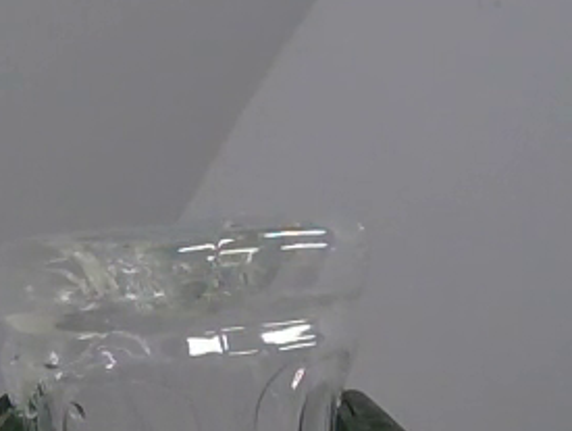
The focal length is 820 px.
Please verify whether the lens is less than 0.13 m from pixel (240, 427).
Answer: No
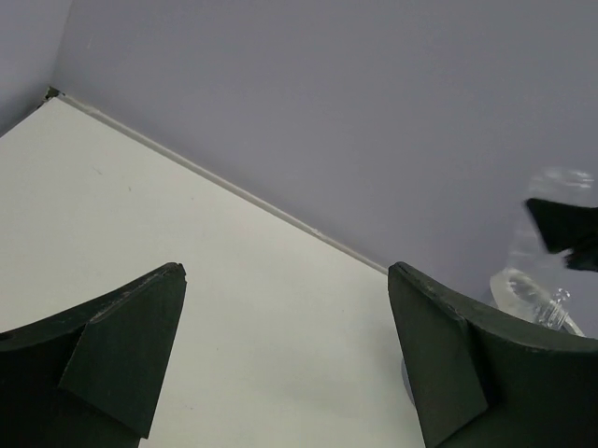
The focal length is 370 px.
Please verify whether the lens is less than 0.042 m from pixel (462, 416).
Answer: No
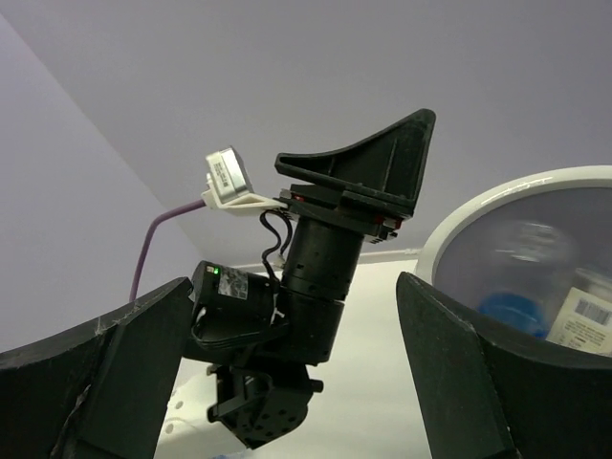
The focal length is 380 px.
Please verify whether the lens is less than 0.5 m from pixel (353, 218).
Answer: Yes
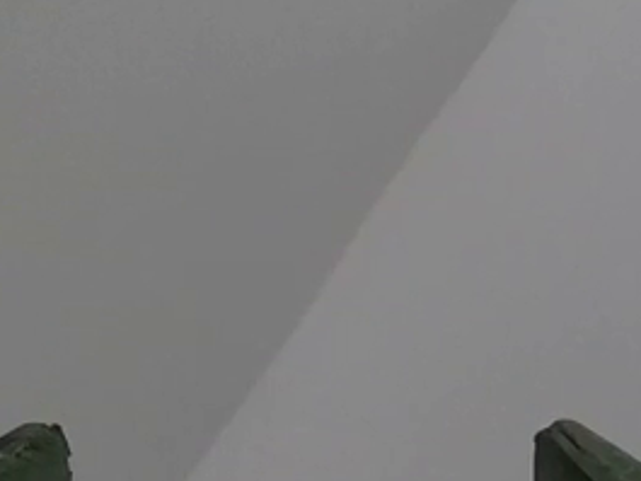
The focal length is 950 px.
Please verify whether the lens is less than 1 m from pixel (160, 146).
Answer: Yes
